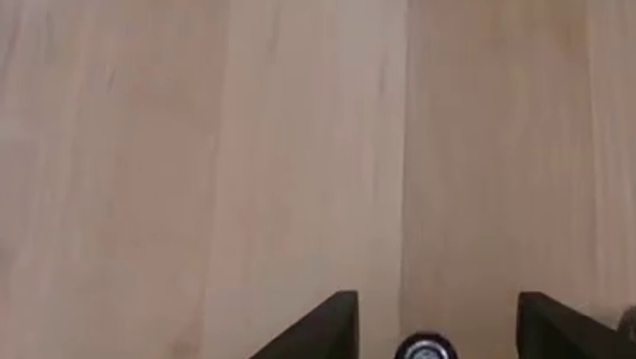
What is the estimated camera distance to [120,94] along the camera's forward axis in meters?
0.157

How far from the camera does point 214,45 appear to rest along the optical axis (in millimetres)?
157

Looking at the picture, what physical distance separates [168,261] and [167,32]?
62 millimetres

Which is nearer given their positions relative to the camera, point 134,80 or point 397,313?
point 397,313

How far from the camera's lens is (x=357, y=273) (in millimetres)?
137

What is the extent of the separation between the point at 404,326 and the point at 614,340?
0.063 meters

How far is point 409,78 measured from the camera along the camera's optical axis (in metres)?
0.148

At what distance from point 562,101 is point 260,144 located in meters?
0.079

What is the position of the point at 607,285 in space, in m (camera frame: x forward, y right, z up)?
(0.128, 0.071, -0.026)

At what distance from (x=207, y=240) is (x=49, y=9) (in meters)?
0.079

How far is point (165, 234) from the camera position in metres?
0.146

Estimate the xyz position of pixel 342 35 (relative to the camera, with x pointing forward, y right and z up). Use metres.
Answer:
(0.153, 0.007, 0.038)

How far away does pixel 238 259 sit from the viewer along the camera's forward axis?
0.142 meters

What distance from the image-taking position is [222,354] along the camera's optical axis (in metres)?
0.137

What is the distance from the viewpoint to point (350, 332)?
8.7cm

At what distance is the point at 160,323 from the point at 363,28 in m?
0.091

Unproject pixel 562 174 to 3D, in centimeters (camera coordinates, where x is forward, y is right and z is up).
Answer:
(13.6, 6.2, 0.2)

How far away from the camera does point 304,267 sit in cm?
13.9

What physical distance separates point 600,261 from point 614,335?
5.8 centimetres

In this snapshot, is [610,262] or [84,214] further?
[84,214]
